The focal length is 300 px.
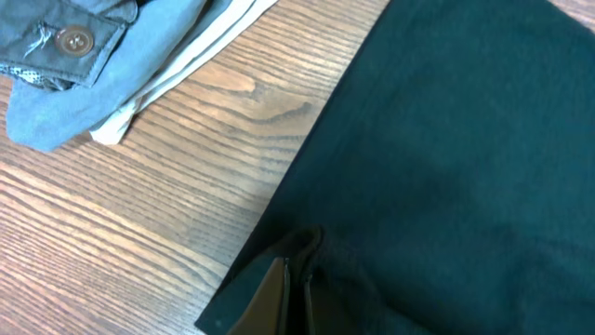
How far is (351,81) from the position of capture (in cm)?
19.4

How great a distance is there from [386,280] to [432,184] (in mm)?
67

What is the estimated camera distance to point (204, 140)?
0.670 ft

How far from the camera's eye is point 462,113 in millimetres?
186

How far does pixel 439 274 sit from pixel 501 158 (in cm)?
8.1

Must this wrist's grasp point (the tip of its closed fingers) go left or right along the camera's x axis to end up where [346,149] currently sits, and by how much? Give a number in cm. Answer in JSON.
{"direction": "right", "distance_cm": 3.1}

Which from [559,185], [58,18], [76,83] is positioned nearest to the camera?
[58,18]

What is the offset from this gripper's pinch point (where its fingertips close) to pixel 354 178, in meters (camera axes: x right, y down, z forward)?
(0.036, -0.027, 0.096)

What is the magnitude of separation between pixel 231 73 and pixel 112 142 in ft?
0.298

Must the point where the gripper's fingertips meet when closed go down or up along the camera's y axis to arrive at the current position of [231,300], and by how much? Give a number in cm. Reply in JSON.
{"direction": "down", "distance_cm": 4.9}

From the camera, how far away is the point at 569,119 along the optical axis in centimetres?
18.1

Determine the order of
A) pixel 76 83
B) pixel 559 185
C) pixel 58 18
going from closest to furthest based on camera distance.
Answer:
pixel 58 18 → pixel 76 83 → pixel 559 185

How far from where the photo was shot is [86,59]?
14.7 cm

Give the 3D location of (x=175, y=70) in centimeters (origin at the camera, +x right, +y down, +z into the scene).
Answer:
(-7.7, -6.1, 18.8)

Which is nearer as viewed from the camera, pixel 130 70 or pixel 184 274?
pixel 130 70

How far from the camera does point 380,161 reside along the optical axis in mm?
190

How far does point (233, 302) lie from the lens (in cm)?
18.7

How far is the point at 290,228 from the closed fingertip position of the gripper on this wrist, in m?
0.101

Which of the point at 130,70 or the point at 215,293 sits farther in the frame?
the point at 215,293

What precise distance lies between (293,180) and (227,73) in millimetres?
85

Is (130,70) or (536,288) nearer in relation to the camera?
(130,70)

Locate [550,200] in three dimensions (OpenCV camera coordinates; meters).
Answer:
(0.153, 0.020, 0.181)

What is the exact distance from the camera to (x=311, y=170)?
0.638ft

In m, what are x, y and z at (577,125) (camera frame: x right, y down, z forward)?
(0.169, -0.026, 0.181)

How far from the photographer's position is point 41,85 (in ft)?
0.493

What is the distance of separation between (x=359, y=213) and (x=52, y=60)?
0.178 metres

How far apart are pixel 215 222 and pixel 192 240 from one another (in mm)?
20
